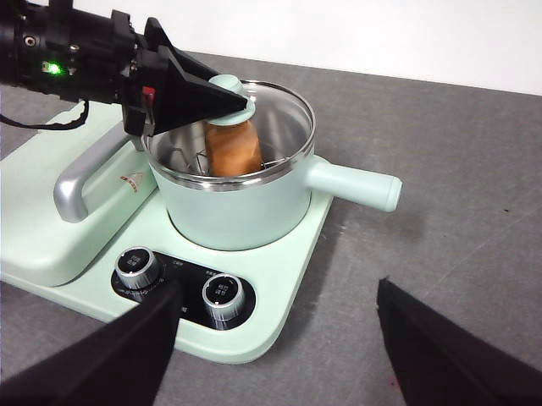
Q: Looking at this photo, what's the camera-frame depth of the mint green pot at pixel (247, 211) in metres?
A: about 0.327 metres
